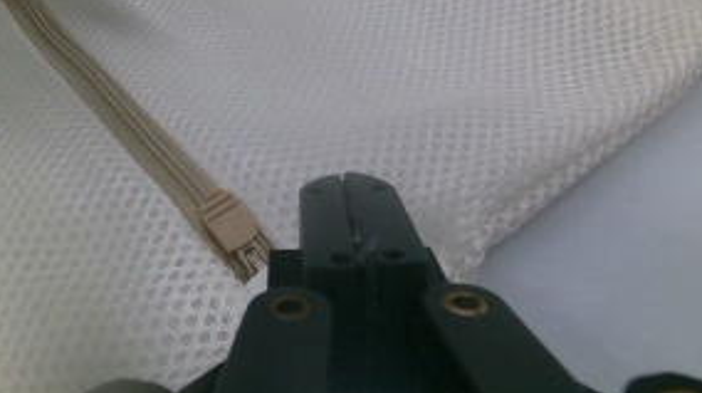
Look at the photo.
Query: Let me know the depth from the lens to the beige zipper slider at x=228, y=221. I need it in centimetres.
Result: 12.5
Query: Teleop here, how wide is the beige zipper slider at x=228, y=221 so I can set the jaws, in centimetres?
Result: 1.0
